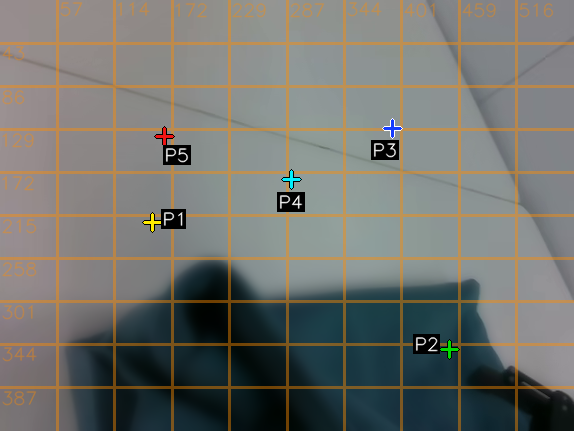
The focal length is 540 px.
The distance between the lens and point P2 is 48 cm.
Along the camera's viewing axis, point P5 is 39 cm out.
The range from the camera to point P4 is 47 cm.
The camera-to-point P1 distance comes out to 34 cm.
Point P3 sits 66 cm from the camera.
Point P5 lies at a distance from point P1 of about 8 cm.
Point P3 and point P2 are 29 cm apart.
